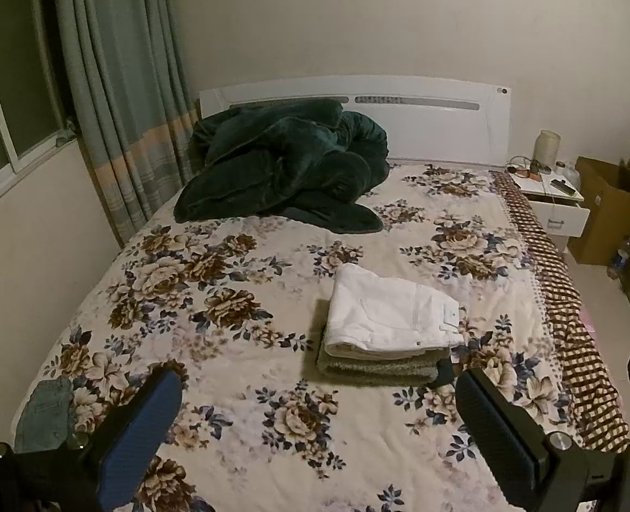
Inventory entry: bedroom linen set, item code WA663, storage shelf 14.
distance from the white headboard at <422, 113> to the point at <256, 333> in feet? 4.7 feet.
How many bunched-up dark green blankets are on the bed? One
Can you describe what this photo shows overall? A bedroom with a large bed covered by a cream sheet with brown and blue flowers. A dark green blanket is bunched up near the white headboard, and a small stack of folded fabric items sits on the bed. A curtain hangs by the window on the left, and a white nightstand and a cardboard box are on the right.
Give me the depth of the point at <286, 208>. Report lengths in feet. 4.2 feet.
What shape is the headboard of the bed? A long rectangle
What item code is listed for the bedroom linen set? The item code listed is WA663.
